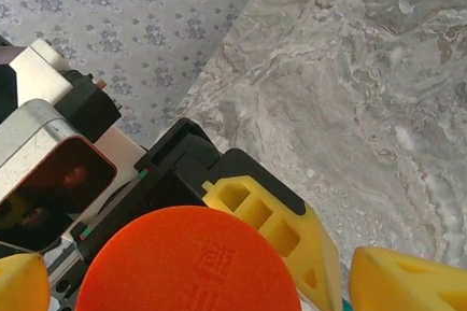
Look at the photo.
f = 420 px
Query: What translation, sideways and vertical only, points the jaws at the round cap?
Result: Roughly 3 mm to the left and 1 mm down.
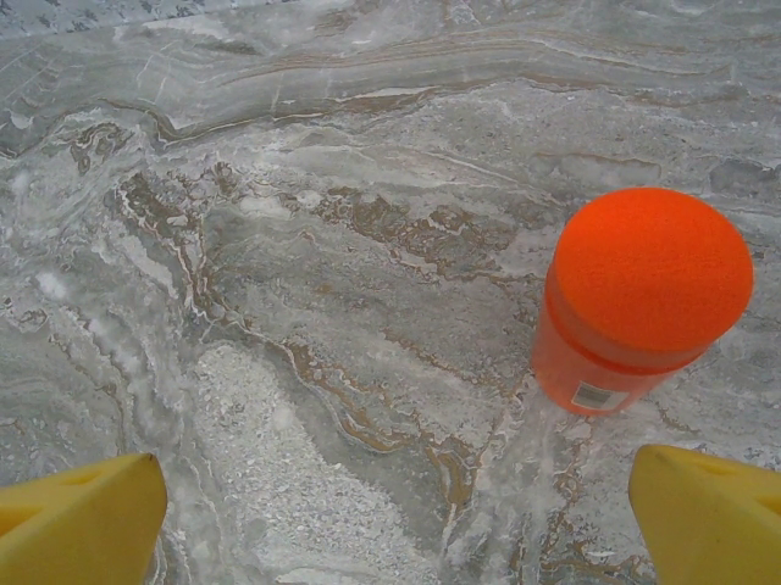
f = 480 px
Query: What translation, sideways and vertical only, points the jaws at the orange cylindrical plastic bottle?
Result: Roughly 69 mm to the right and 20 mm up.
